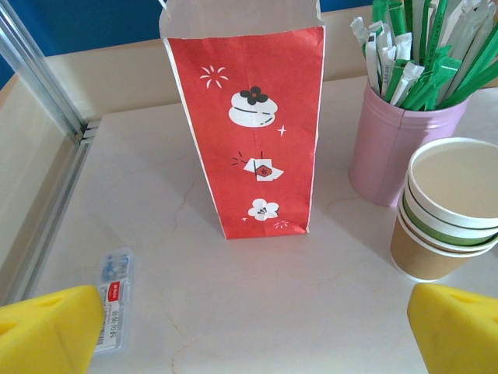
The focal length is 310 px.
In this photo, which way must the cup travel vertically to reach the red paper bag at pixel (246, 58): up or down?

Up.

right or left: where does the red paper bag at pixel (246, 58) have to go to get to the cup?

Right.

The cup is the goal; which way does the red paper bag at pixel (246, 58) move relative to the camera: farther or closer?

Farther.

